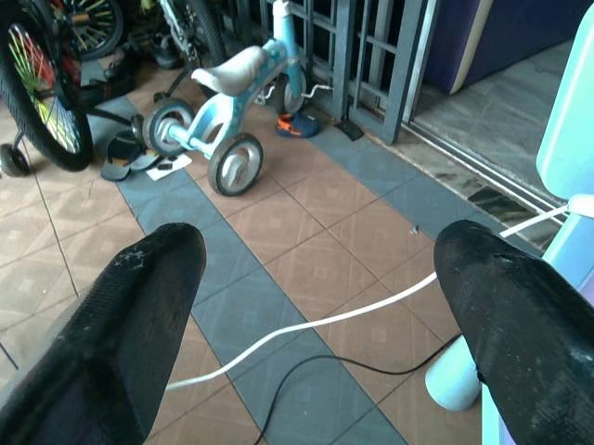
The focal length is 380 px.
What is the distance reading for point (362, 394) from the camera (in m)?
0.733

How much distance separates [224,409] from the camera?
723mm

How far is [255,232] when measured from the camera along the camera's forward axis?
3.303ft

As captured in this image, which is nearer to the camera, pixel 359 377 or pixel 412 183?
pixel 359 377

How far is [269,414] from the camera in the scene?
71.5 centimetres

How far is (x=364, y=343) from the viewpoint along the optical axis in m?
0.802

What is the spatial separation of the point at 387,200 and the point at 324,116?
45.0cm

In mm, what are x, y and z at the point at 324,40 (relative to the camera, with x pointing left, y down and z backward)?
(-81, -617, -1258)

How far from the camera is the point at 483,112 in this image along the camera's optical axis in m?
1.298

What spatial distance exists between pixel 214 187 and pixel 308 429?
0.624 m

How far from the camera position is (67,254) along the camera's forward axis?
3.188 ft

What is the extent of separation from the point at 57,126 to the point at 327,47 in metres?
0.877

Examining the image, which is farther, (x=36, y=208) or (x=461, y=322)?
(x=36, y=208)

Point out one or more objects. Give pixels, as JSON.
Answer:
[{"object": "white cable", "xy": [307, 325]}]

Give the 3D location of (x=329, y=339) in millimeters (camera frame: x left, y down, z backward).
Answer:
(-62, 252, -809)

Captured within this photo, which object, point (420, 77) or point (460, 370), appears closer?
point (460, 370)

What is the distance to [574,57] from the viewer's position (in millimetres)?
300

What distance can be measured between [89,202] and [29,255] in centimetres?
20.9
